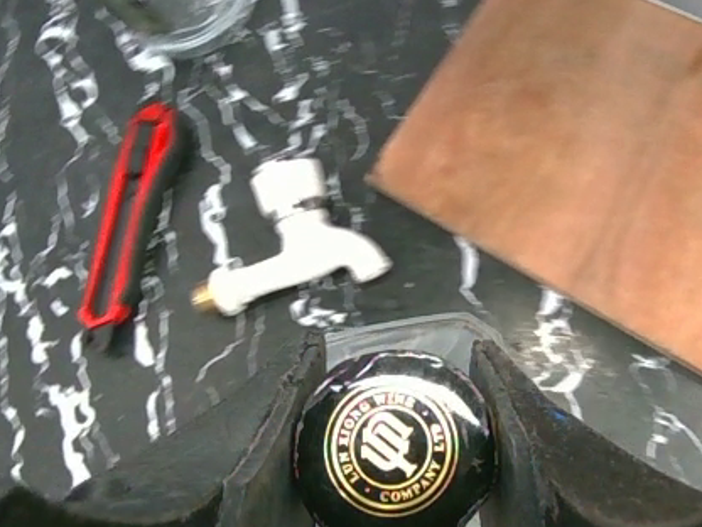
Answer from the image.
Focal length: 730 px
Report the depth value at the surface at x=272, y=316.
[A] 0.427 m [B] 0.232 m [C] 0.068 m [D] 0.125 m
A
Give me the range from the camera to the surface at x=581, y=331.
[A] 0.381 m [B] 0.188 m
A
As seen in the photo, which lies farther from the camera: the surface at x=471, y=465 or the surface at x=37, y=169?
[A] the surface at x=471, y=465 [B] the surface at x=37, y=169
B
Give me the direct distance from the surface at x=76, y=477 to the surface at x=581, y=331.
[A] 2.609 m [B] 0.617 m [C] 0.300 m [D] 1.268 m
C
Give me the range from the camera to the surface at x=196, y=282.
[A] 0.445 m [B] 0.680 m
A
